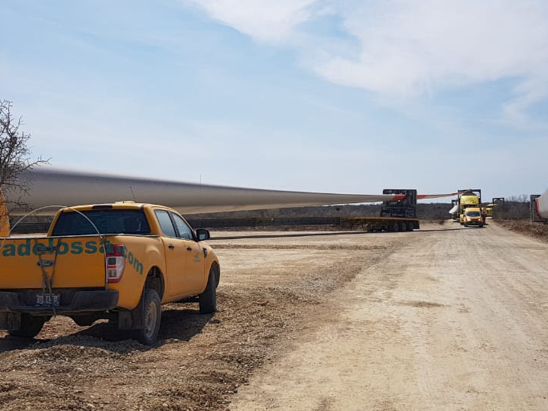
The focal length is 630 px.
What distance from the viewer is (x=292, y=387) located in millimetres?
6100

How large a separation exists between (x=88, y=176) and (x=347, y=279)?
857 inches

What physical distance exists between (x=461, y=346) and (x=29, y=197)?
27.9m

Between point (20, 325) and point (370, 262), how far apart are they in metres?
15.6

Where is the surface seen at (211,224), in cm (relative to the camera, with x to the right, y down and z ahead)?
(-562, 175, 5606)

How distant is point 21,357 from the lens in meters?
6.55

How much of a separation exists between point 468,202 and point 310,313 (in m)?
57.8

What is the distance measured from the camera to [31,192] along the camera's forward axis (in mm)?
31168

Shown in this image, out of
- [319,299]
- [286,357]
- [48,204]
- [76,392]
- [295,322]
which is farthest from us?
[48,204]

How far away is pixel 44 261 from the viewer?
752 cm

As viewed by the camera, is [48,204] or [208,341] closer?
[208,341]

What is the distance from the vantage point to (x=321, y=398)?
225 inches

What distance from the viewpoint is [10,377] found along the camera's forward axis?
5821 millimetres

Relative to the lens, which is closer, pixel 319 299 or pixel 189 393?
pixel 189 393

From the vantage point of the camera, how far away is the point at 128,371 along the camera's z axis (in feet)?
21.0

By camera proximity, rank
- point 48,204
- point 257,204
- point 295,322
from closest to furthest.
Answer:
1. point 295,322
2. point 48,204
3. point 257,204

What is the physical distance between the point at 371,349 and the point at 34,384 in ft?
13.3

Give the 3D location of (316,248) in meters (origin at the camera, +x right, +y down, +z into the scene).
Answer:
(2.08, 2.11, 30.56)

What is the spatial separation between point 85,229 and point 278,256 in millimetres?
17274

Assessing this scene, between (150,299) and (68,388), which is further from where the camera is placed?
(150,299)

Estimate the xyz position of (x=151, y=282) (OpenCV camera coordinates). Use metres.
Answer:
(-1.66, 1.04, 8.47)

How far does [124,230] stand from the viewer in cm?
882

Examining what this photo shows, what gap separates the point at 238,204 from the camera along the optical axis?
4363 cm
